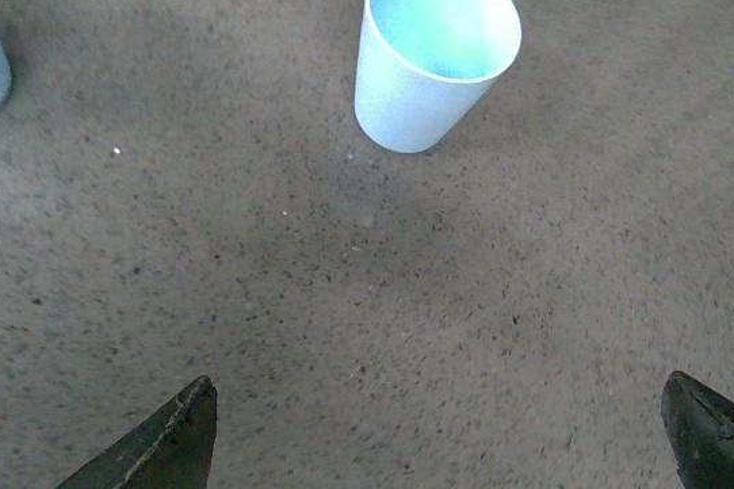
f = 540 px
How much approach distance remains between the fingertips and the cup near column 442, row 30, in centimeters? No need to be exact.
24 centimetres forward.
vertical distance from gripper axis to the cup near column 442, row 30 (end-effector frame), in centimeters? No need to be exact.
Go 4 centimetres up.
Q: lateral offset of the cup near column 442, row 30 from the end effector's fingertips. (Unit: centimeters) No need to be exact.
2 centimetres right or so.
